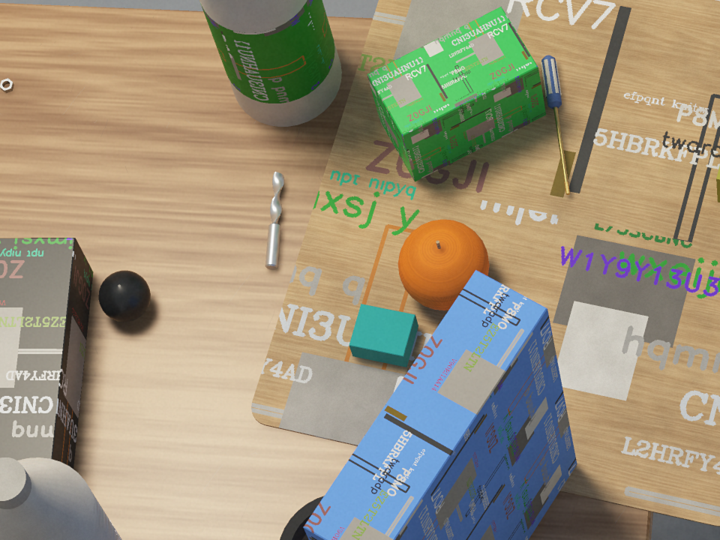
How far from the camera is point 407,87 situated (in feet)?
7.46

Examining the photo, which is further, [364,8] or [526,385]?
[364,8]

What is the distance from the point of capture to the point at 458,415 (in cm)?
193.3

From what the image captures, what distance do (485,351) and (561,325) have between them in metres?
0.33

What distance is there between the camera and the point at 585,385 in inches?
88.38

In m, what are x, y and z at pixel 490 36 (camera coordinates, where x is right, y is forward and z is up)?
(0.099, 2.283, 0.177)

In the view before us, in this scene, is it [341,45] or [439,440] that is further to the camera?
[341,45]

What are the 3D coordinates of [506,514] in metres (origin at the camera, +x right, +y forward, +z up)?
(0.103, 2.113, -0.172)

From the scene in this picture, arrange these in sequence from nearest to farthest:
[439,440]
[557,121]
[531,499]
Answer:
[439,440] < [531,499] < [557,121]

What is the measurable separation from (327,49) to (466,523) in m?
0.45

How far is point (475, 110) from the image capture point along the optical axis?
2279 mm

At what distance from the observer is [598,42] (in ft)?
7.74

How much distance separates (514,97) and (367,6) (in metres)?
1.03

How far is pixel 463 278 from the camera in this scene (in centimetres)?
223.6

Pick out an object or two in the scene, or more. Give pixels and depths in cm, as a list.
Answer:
- screwdriver [554,103]: 233.2 cm
- box [457,94]: 226.6 cm

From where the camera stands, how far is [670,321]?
2.26 metres

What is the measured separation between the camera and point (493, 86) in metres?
2.27

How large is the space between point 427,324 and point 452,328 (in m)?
0.32
